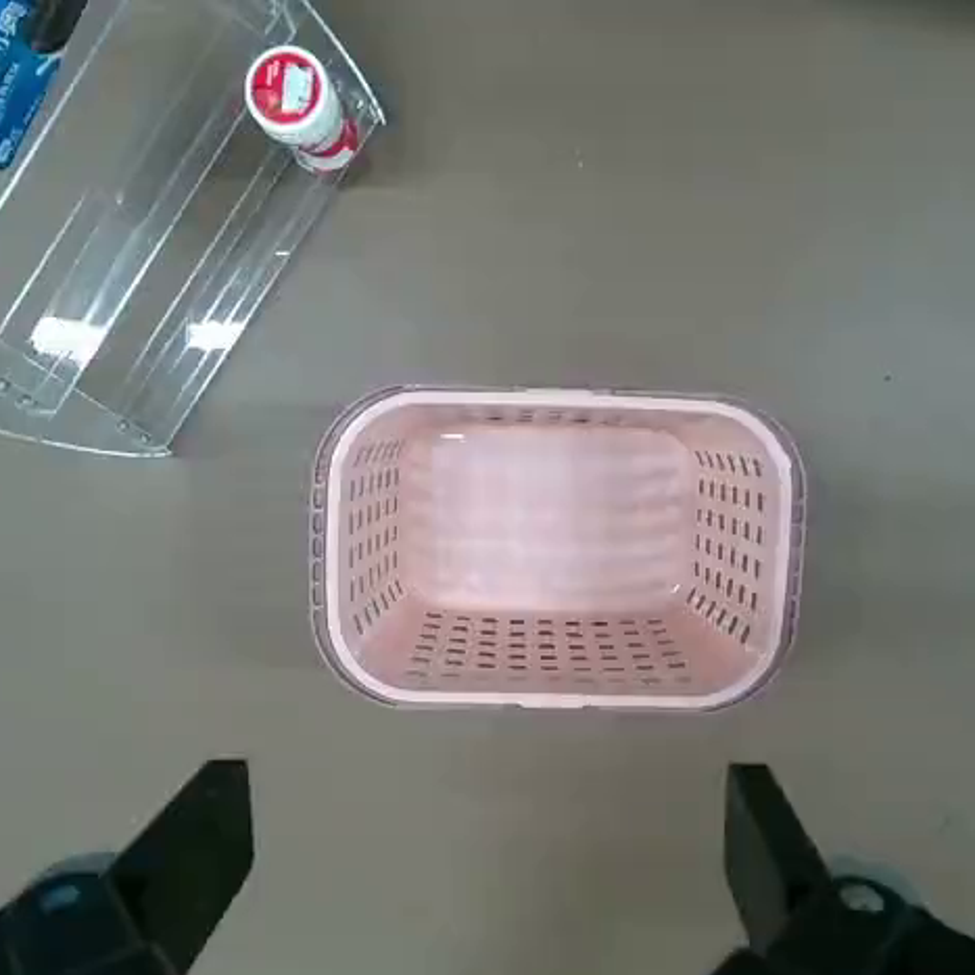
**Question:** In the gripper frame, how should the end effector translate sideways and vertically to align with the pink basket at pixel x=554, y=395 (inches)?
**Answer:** 0.5 right, 3.1 up

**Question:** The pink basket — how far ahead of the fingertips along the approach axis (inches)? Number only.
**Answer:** 13.7

